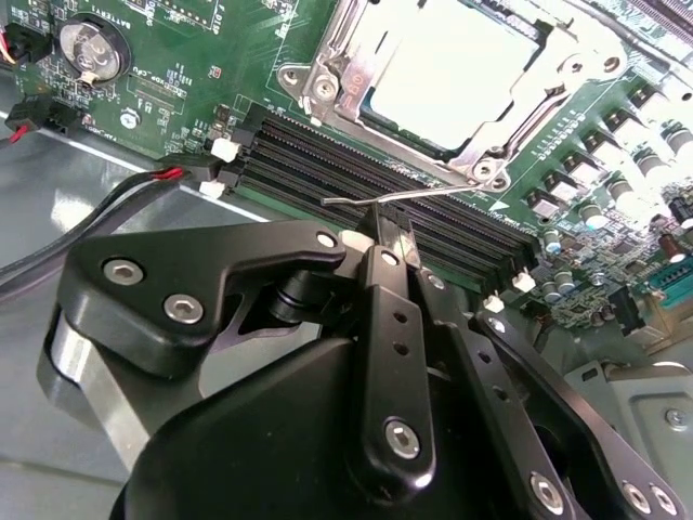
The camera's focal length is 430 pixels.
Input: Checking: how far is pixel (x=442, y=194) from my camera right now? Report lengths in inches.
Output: about 7.3 in
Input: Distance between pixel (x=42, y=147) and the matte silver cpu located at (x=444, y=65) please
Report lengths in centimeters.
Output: about 15.6 cm
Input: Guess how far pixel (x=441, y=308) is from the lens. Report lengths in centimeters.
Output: about 11.4 cm
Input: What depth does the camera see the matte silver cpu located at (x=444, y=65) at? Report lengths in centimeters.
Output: about 13.9 cm
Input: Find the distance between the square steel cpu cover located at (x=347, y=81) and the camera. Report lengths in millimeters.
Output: about 146 mm
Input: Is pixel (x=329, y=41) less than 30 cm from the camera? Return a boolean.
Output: true
